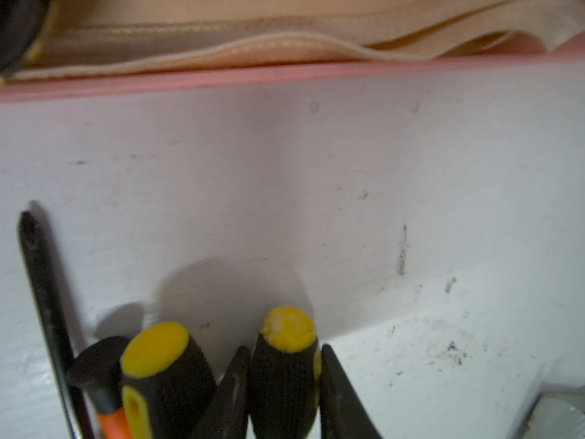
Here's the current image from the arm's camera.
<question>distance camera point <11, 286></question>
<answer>Maybe 67 mm.</answer>
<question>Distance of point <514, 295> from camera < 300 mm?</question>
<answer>Yep.</answer>
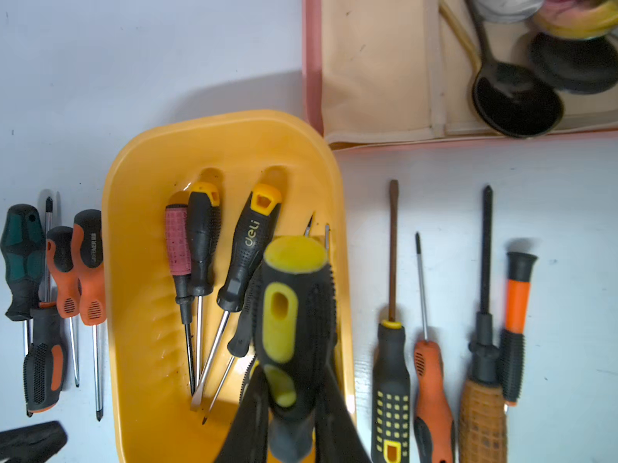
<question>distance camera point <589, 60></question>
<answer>Maybe 168 mm.</answer>
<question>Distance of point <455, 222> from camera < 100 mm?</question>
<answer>Nope.</answer>
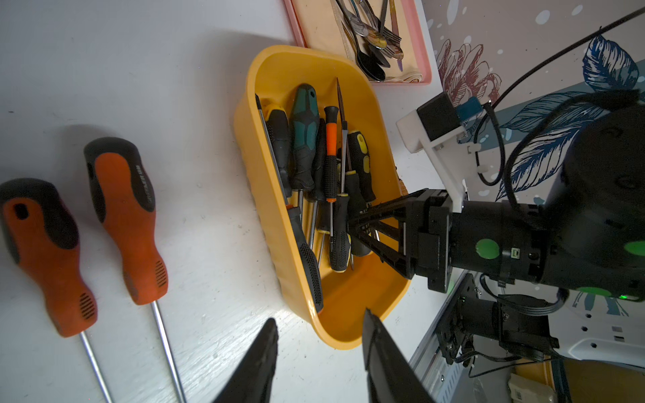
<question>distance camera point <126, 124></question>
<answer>Maybe 162 mm.</answer>
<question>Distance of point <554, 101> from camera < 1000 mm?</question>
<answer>Yep.</answer>
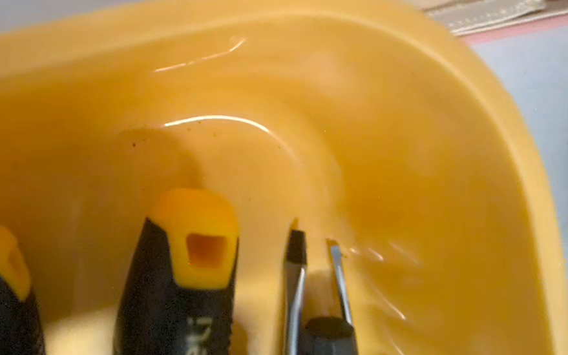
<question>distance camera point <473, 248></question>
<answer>Maybe 100 mm.</answer>
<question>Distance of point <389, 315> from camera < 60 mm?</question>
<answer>Nope.</answer>
